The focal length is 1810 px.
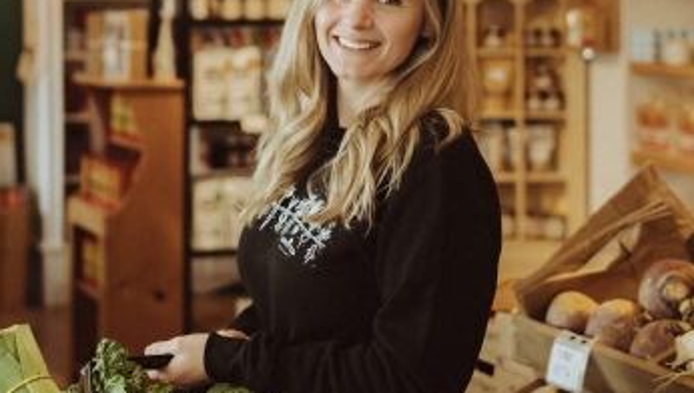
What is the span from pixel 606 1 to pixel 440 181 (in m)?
6.21

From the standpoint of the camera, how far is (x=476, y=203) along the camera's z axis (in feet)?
7.38

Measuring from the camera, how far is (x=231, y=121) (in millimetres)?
7284

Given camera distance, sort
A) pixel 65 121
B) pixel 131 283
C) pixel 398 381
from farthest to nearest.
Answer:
1. pixel 65 121
2. pixel 131 283
3. pixel 398 381

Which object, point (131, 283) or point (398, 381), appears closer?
point (398, 381)

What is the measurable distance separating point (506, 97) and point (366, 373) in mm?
6412

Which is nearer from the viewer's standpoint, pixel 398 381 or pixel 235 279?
pixel 398 381

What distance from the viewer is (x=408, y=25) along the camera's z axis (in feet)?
7.67

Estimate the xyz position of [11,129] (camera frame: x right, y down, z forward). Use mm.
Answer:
(-2001, -400, 10743)

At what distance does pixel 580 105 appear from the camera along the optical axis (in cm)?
854

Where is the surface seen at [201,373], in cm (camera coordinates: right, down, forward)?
(-19, 23, 235)

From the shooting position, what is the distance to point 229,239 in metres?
7.82

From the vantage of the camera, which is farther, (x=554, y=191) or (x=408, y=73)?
(x=554, y=191)

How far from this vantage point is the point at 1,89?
10967 millimetres

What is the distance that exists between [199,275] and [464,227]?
8.65 metres

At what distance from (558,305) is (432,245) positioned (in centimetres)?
131

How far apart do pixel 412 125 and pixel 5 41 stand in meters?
8.99

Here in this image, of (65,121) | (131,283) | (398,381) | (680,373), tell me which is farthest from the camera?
(65,121)

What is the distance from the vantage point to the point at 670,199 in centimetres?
364

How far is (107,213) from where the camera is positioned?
7.48 metres

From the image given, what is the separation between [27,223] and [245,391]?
8.34 metres

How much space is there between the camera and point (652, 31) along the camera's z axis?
814cm

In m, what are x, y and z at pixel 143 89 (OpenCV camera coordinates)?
(-0.83, -0.44, 7.33)
